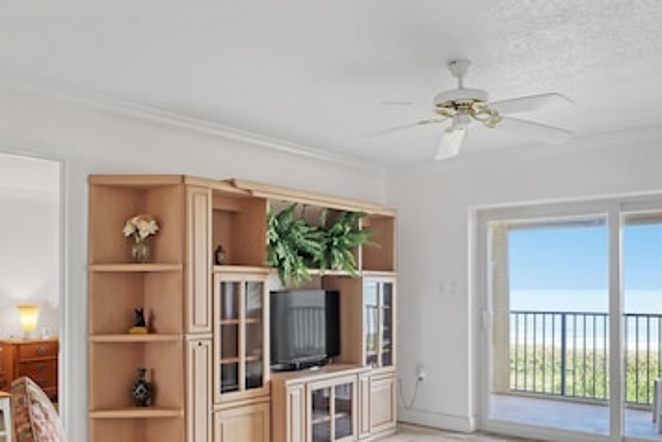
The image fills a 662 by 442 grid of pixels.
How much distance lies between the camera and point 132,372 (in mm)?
3960

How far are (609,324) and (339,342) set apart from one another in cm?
222

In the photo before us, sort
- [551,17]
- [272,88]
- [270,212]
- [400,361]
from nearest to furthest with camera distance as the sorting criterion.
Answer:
[551,17], [272,88], [270,212], [400,361]

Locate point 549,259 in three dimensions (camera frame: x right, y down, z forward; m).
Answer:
(1.90, 0.34, 5.39)

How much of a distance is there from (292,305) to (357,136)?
142cm

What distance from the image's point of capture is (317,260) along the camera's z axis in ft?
16.2

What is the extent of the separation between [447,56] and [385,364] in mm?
3122

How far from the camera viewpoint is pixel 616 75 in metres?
3.51

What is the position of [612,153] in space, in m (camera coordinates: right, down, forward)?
(2.20, -0.52, 4.92)

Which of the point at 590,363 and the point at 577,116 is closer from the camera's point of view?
the point at 577,116

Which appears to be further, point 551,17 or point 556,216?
point 556,216

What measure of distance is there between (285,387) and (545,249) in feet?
8.61

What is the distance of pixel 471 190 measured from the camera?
5.65 meters

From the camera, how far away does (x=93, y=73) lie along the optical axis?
11.3 ft

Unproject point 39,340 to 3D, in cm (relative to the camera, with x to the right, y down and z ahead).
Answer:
(-317, 131, 663)

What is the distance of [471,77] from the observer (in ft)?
11.4

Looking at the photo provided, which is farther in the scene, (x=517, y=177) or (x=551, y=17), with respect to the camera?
(x=517, y=177)

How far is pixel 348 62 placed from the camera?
10.8 ft

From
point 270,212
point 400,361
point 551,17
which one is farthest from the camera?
point 400,361

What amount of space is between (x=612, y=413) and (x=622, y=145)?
2.13m

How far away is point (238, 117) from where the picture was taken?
438cm

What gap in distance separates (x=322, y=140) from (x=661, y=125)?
2.52 meters

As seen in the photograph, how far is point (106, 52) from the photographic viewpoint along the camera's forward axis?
3158 mm
